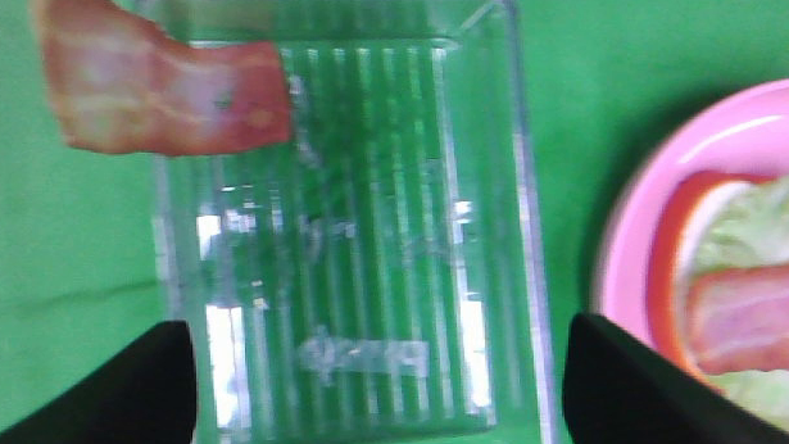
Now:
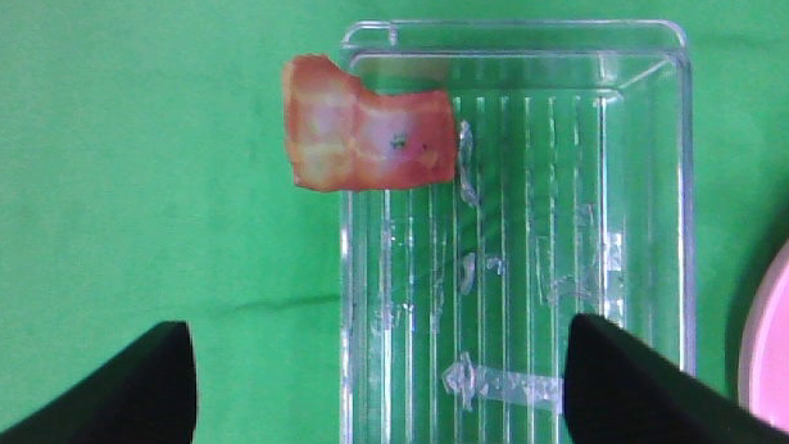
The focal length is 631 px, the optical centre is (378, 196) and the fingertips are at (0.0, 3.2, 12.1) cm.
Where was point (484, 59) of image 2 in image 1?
[307, 3]
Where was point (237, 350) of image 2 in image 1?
[56, 350]
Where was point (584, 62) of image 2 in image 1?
[415, 8]
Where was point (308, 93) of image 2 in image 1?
[75, 33]
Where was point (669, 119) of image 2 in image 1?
[503, 66]
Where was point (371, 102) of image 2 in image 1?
[181, 53]
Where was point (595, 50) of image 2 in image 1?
out of view
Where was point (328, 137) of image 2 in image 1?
[112, 89]
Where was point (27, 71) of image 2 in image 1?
out of view
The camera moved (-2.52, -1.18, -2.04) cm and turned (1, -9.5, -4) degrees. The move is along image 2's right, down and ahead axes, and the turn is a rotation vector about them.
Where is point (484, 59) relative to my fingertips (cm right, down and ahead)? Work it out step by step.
Same point in image 1: (307, 3)
Lens distortion: small
With the camera's turn undone = (307, 3) rotated by (-1, 9.5, 4) degrees = (425, 15)
Shift in x = 425 - 484 = -59 px
Pixels from centre = 425 - 378 = 47 px
Depth = (focal length × move right - pixels from centre × move ahead) / shift = (631 × (-2.52) - 47 × (-2.04)) / (-59) = (-1590.12 - (-95.88)) / (-59) = -1494.24 / (-59) = 25.3 cm
Right of the camera = (x - centre x) × depth / focal length = (484 - 378) × 25.3 / 631 = 4.3 cm
Down from the camera = (y - centre y) × depth / focal length = (59 - 196) × 25.3 / 631 = -5.5 cm
From the fingertips = (right, down, depth) - fingertips = (4.3, -5.5, 25.3) - (0.0, 3.2, 12.1) = (4.3, -8.7, 13.2) cm
Is that point where the fingertips would close? no
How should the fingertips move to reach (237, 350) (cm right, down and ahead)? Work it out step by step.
Same point in image 1: (56, 350)
Lens distortion: small
With the camera's turn undone = (56, 350) rotated by (-1, 9.5, 4) degrees = (168, 333)
Shift in x = 168 - 237 = -69 px
Pixels from centre = 168 - 378 = -210 px
Depth = (focal length × move right - pixels from centre × move ahead) / shift = (631 × (-2.52) - (-210) × (-2.04)) / (-69) = (-1590.12 - 428.4) / (-69) = -2018.52 / (-69) = 29.3 cm
Right of the camera = (x - centre x) × depth / focal length = (237 - 378) × 29.3 / 631 = -6.5 cm
Down from the camera = (y - centre y) × depth / focal length = (350 - 196) × 29.3 / 631 = 7.2 cm
From the fingertips = (right, down, depth) - fingertips = (-6.5, 7.2, 29.3) - (0.0, 3.2, 12.1) = (-6.5, 4.0, 17.2) cm
Is that point where the fingertips would close? no
